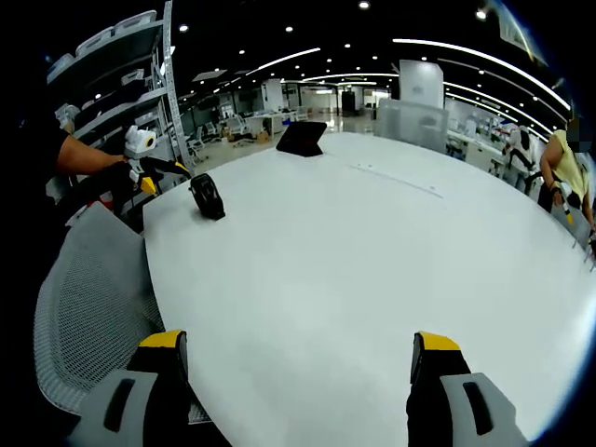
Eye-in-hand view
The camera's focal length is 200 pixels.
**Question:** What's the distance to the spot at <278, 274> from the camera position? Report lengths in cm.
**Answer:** 25.6

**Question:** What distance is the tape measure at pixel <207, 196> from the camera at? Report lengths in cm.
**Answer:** 36.4

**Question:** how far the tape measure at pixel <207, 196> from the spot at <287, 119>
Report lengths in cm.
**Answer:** 512.9

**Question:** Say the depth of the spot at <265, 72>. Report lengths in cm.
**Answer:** 436.1

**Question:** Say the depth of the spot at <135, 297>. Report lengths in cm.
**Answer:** 22.1

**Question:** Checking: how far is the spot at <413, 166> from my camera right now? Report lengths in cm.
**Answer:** 56.6

